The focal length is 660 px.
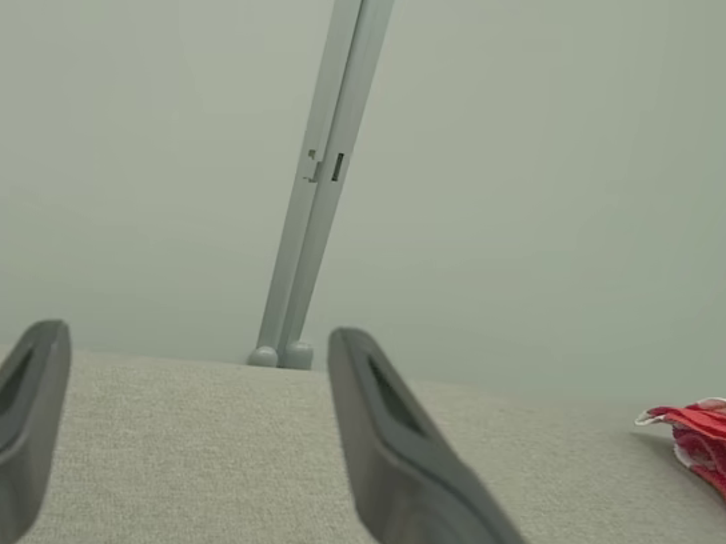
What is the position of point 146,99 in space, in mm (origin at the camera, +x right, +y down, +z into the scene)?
(-224, -184, 664)

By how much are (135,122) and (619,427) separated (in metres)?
0.530

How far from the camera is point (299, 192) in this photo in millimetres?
779

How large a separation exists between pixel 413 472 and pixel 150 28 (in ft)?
2.182

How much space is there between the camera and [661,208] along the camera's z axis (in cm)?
101.0

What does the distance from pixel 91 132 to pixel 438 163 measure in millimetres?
415

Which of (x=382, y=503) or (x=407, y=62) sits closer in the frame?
(x=382, y=503)

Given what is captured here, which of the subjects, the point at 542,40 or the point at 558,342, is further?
the point at 558,342

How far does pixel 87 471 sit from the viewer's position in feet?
1.041

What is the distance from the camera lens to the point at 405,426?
3.50 inches

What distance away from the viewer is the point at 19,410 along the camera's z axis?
74mm

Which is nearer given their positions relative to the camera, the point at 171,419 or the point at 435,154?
the point at 171,419

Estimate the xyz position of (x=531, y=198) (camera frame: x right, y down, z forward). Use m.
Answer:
(0.204, -0.092, 0.921)

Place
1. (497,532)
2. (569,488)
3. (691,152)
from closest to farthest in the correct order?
1. (497,532)
2. (569,488)
3. (691,152)

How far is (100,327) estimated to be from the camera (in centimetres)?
72.6

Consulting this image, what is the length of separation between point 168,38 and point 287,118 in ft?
0.511

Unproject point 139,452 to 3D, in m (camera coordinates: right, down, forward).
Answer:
(-0.123, 0.103, 0.348)

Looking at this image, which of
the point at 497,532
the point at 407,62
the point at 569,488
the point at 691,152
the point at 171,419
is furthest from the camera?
the point at 691,152

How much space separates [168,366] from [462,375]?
1.920 ft

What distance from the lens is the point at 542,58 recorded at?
0.854 metres

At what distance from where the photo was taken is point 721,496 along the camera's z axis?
0.515 meters

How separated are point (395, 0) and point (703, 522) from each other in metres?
0.565

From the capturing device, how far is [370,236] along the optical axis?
2.783 feet
